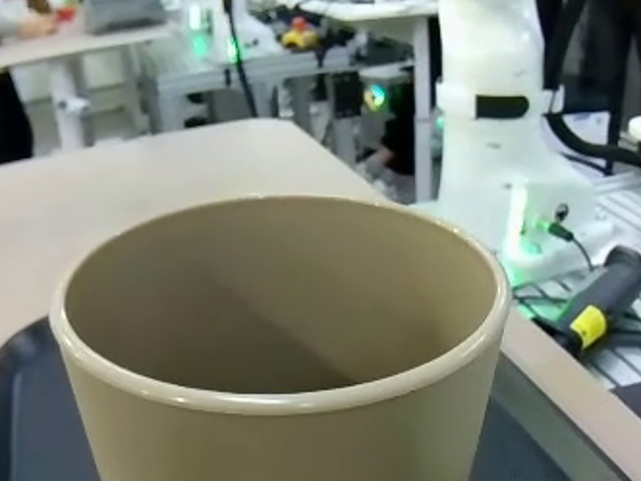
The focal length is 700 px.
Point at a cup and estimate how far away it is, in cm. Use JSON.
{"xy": [280, 358], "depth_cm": 16.1}
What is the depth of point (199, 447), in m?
0.09
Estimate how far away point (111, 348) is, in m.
0.13
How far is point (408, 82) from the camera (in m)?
2.60
